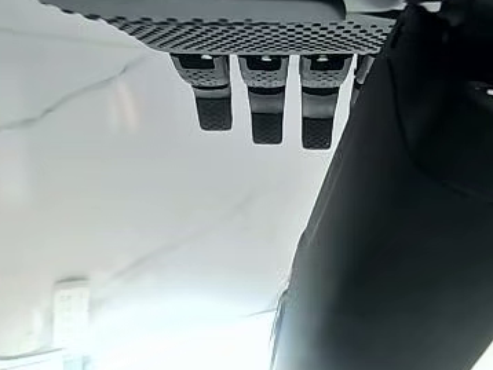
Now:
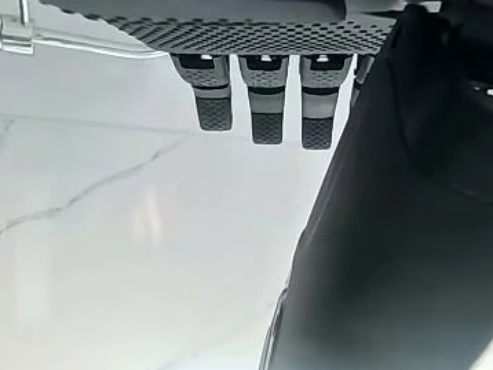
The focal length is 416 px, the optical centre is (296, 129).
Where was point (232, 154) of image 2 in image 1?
hidden
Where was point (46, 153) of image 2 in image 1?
[13, 66]
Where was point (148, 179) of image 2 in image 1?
[119, 92]
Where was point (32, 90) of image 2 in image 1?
out of view
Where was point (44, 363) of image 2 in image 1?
[33, 253]
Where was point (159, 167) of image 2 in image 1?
[130, 81]
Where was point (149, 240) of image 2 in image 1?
[124, 148]
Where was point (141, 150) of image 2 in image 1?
[111, 64]
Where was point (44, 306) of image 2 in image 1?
[28, 205]
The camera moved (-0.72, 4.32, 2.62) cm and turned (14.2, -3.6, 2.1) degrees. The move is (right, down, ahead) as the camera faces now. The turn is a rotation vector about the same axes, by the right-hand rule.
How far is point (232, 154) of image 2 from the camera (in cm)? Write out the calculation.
Match in image 1: hidden, so can't triangulate
Estimated depth: about 74.7 cm
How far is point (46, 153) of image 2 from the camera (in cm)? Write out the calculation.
Match in image 1: (13, 66)
Lens distortion: small
Corrected for the turn = (13, 66) rotated by (-14.2, 3.6, -2.1) degrees = (50, 180)
Disparity in y = 180 - 153 = 27 px
Pixels from centre = 180 - 129 = 51 px
Depth = (focal length * move down - pixels from centre * move ahead) / disparity = (416 * 4.32 - 51 * 2.62) / 27 = (1797.12 - 133.62) / 27 = 1663.5 / 27 = 61.6 cm
